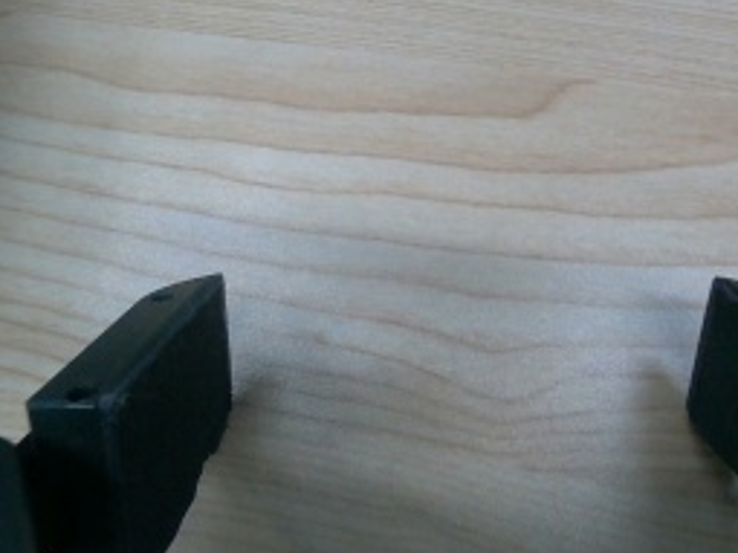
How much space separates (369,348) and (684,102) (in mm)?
88

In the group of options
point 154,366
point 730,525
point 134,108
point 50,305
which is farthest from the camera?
point 134,108

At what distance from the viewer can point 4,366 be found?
11.1 cm

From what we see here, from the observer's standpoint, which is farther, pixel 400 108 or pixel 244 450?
pixel 400 108

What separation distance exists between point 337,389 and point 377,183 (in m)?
0.04

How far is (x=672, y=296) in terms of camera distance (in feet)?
0.37

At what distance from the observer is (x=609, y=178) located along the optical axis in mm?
125

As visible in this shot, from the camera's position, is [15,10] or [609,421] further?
[15,10]

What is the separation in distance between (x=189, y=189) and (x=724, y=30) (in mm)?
126

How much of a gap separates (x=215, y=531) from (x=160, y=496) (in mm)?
31

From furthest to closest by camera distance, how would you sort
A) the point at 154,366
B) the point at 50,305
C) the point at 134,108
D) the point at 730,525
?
the point at 134,108
the point at 50,305
the point at 730,525
the point at 154,366

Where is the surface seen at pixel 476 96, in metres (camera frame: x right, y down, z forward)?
(0.023, -0.039, 0.136)

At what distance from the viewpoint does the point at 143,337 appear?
7.3 centimetres

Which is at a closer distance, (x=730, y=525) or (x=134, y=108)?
(x=730, y=525)

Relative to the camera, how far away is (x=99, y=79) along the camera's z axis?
14.3 centimetres

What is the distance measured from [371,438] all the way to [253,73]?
8.5 centimetres

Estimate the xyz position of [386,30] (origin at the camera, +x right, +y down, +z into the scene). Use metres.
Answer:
(0.004, -0.057, 0.147)

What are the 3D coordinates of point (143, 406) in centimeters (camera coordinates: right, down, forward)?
(-2.4, 1.4, 6.7)

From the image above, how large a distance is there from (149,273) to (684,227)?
10.2cm

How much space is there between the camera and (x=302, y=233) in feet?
0.40

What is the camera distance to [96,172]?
0.428ft

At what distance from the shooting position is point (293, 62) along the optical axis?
0.14m

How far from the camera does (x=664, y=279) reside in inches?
4.48
